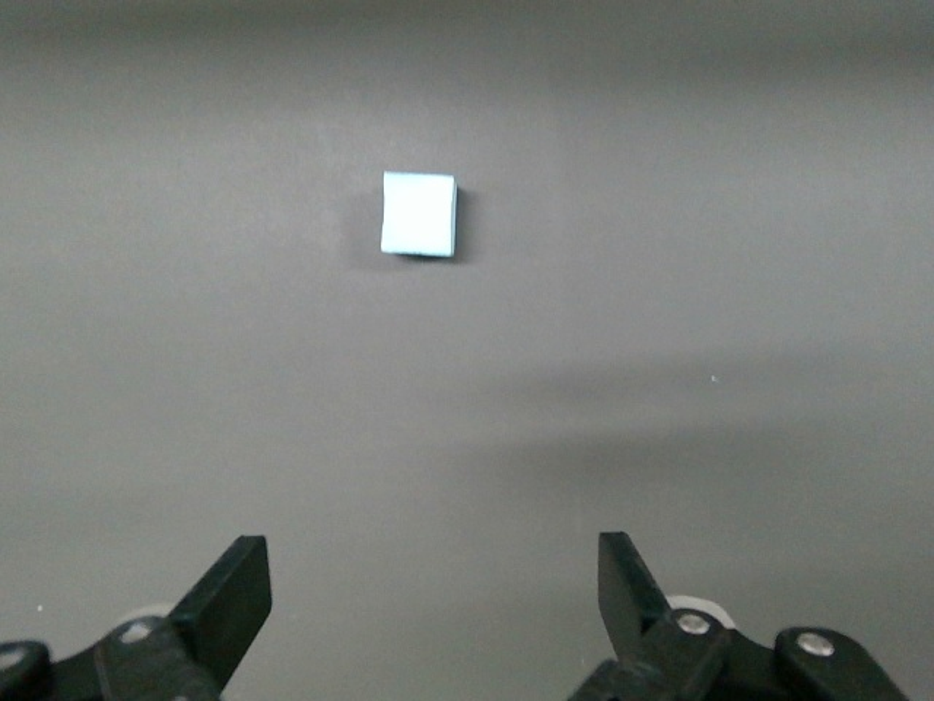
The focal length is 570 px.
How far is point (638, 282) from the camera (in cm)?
52.1
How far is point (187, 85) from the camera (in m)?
0.49
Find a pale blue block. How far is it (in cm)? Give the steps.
Position in the image: (419, 200)
Opposite edges: (417, 255), (421, 173)
Size in the image = √((421 - 417)² + (255 - 173)²) = 82 px
Actual size ≈ 6.6 cm
Depth = focal length × actual size / size in the image = 570 × 6.6 / 82 = 45.9 cm
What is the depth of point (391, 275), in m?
0.52
